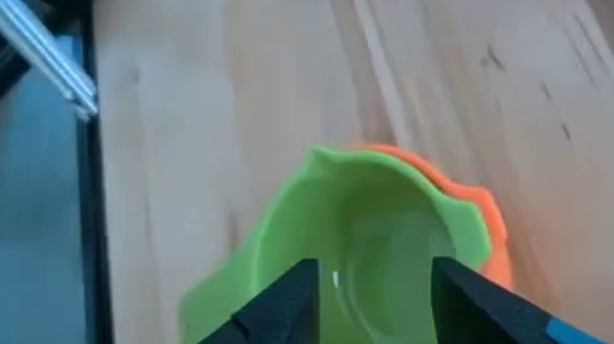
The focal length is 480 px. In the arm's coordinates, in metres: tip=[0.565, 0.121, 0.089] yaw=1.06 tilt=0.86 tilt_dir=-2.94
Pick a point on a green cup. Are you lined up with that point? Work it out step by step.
Green cup: pixel (361, 215)
Going straight down, the gripper lands at: (507, 294)
Gap right in the picture ≈ -0.046 m
Gap up in the picture ≈ 0.031 m
Picture right, in the arm's axes = (cos(yaw), sin(yaw)) = (cos(1.06), sin(1.06)) = (0.489, 0.872)
Picture up, in the arm's axes = (-sin(yaw), cos(yaw)) = (-0.872, 0.489)
Move = gap right * picture right + gap up * picture up = -0.046 * (0.489, 0.872) + 0.031 * (-0.872, 0.489) = (-0.050, -0.025) m
New position = tip + move = (0.565, 0.121) + (-0.050, -0.025) = (0.515, 0.096) m
Length of the move = sqrt((-0.050)^2 + (-0.025)^2) = 0.056 m
Lined up (within 0.02 m)? 0.056 >= 0.02, so no
